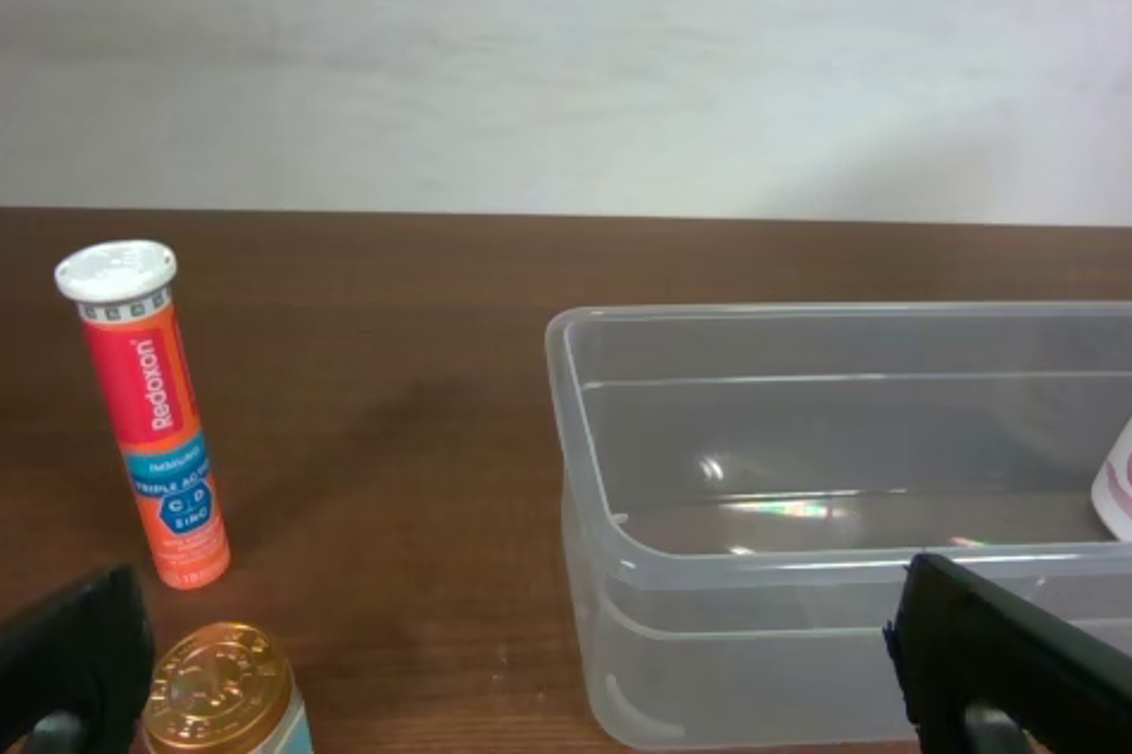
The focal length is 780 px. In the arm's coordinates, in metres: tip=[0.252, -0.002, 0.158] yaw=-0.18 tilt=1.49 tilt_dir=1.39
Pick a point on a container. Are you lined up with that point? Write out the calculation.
Container: at (805, 441)
Going straight down, the gripper lands: below the image
Offset right in the image ~ 0.127 m
Offset up in the image ~ 0.204 m
Image right, in the arm's axes = (cos(yaw), sin(yaw)) = (cos(-0.18), sin(-0.18)) = (0.984, -0.179)
Image up, in the arm's axes = (-sin(yaw), cos(yaw)) = (0.179, 0.984)
Move = offset right * image right + offset up * image up = 0.127 * (0.984, -0.179) + 0.204 * (0.179, 0.984) = (0.161, 0.178) m
New position = tip + move = (0.252, -0.002) + (0.161, 0.178) = (0.413, 0.176) m
Distance to move = sqrt(0.161**2 + 0.178**2) = 0.240 m
Lined up (within 0.02 m)? 0.240 >= 0.02, so no
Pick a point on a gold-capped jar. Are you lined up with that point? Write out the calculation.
Gold-capped jar: at (224, 702)
Going straight down, the gripper lands: below the image
Offset right in the image ~ -0.077 m
Offset up in the image ~ 0.061 m
Image right, in the arm's axes = (cos(yaw), sin(yaw)) = (cos(-0.18), sin(-0.18)) = (0.984, -0.179)
Image up, in the arm's axes = (-sin(yaw), cos(yaw)) = (0.179, 0.984)
Move = offset right * image right + offset up * image up = -0.077 * (0.984, -0.179) + 0.061 * (0.179, 0.984) = (-0.065, 0.074) m
New position = tip + move = (0.252, -0.002) + (-0.065, 0.074) = (0.187, 0.072) m
Distance to move = sqrt((-0.065)**2 + 0.074**2) = 0.098 m
Lined up (within 0.02 m)? 0.098 >= 0.02, so no
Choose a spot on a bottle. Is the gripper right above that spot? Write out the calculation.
Bottle: at (112, 277)
Going straight down, the gripper lands: below the image
Offset right in the image ~ -0.128 m
Offset up in the image ~ 0.145 m
Image right, in the arm's axes = (cos(yaw), sin(yaw)) = (cos(-0.18), sin(-0.18)) = (0.984, -0.179)
Image up, in the arm's axes = (-sin(yaw), cos(yaw)) = (0.179, 0.984)
Move = offset right * image right + offset up * image up = -0.128 * (0.984, -0.179) + 0.145 * (0.179, 0.984) = (-0.100, 0.166) m
New position = tip + move = (0.252, -0.002) + (-0.100, 0.166) = (0.152, 0.164) m
Distance to move = sqrt((-0.100)**2 + 0.166**2) = 0.194 m
Lined up (within 0.02 m)? 0.194 >= 0.02, so no
